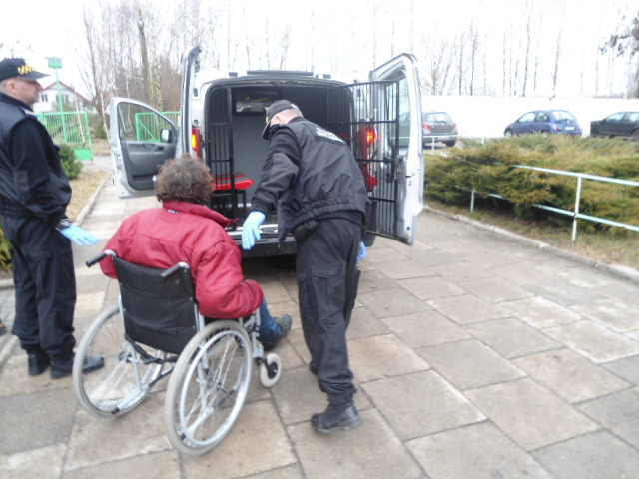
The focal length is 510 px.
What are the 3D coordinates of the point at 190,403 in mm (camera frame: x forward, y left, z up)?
(2904, 740, -940)

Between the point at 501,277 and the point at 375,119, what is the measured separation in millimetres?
2029

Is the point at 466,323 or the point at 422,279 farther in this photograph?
the point at 422,279

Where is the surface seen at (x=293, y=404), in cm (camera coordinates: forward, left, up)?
(294, 15, -96)

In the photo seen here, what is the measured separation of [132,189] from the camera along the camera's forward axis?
16.6 feet

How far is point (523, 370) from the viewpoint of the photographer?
3.29 m

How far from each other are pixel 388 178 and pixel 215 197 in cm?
185

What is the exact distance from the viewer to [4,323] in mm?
4125

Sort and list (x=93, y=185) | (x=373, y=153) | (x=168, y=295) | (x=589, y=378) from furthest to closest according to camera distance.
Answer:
(x=93, y=185) → (x=373, y=153) → (x=589, y=378) → (x=168, y=295)

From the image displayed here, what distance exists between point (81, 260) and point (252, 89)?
2.78m

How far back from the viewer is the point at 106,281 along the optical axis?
5.11 m

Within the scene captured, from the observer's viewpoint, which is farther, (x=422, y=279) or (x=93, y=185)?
(x=93, y=185)

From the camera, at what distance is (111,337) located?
3562mm

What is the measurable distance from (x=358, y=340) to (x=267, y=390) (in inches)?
36.4

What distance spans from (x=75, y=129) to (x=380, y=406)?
16.7 metres

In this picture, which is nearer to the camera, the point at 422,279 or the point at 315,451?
the point at 315,451

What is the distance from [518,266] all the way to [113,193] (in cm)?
855

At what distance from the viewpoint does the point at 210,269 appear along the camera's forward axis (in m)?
2.36

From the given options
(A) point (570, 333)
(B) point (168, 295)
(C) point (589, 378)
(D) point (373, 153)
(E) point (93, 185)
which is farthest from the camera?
(E) point (93, 185)

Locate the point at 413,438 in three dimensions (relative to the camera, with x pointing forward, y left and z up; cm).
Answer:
(263, -49, -103)

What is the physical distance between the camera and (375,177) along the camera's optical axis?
4.87m

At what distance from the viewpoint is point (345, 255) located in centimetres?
275

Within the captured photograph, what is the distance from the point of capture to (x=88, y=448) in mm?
2572
